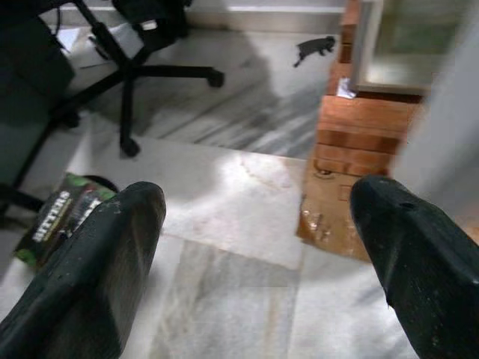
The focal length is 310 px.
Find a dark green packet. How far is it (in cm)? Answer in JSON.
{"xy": [78, 194], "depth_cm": 71.3}
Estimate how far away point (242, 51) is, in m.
1.033
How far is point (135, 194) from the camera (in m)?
0.082
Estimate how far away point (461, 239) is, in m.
0.062
